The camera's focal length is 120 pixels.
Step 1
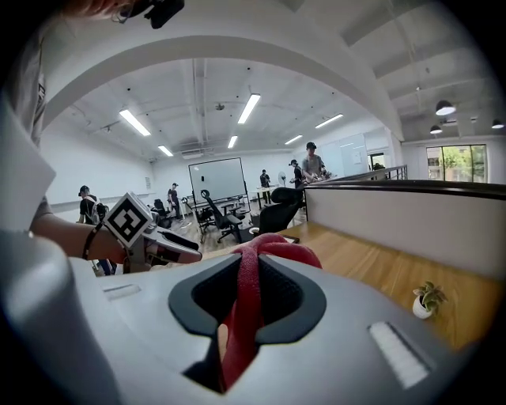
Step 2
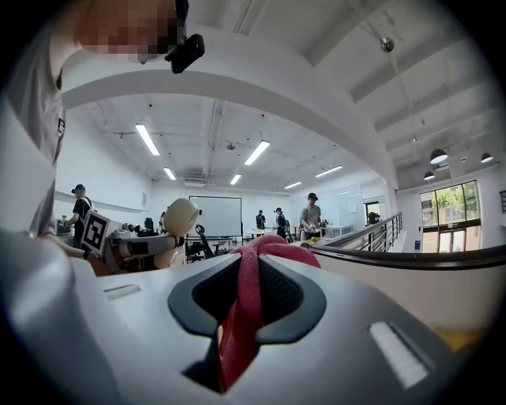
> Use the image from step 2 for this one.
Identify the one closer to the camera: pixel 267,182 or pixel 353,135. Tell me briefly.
It's pixel 353,135.
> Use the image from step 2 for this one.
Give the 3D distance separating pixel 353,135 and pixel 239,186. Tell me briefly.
Straight line: 5.28m.
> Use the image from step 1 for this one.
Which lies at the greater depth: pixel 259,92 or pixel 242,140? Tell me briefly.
Pixel 242,140, by depth.
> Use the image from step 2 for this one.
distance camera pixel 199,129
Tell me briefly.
About 2.86m from the camera.
